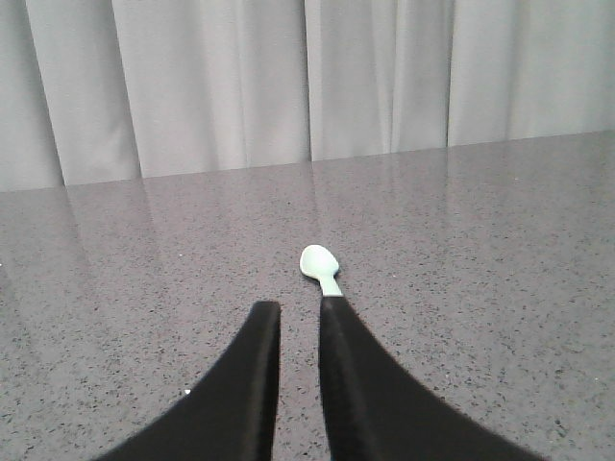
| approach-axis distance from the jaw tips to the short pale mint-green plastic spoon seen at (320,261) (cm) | 27 |
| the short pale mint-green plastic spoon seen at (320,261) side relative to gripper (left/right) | right |
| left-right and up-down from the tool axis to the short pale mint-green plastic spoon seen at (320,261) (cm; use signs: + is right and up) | 3, -12 |
